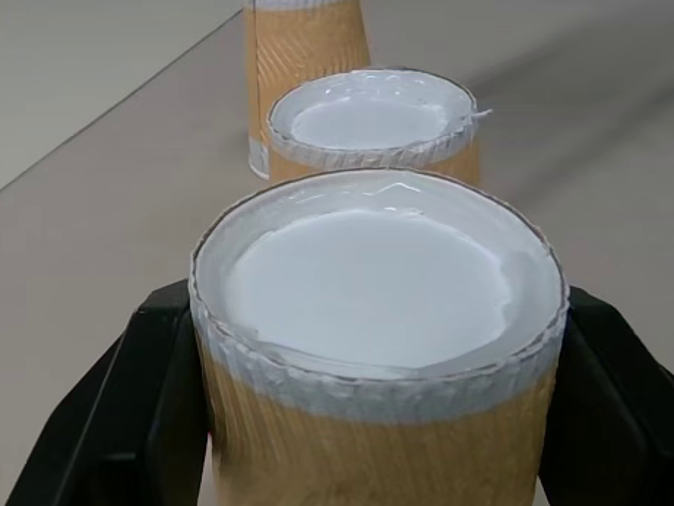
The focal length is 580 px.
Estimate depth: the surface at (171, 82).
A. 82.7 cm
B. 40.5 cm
B. 40.5 cm
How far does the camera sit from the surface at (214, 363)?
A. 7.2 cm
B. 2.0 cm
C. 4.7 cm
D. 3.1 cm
A. 7.2 cm
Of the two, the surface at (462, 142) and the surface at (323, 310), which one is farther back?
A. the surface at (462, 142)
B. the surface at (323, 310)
A. the surface at (462, 142)
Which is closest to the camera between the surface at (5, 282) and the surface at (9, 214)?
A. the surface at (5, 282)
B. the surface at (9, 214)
A. the surface at (5, 282)
